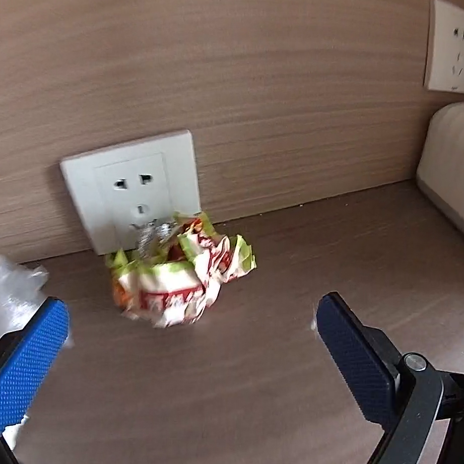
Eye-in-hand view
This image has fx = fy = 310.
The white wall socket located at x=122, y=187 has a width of 0.085 m.
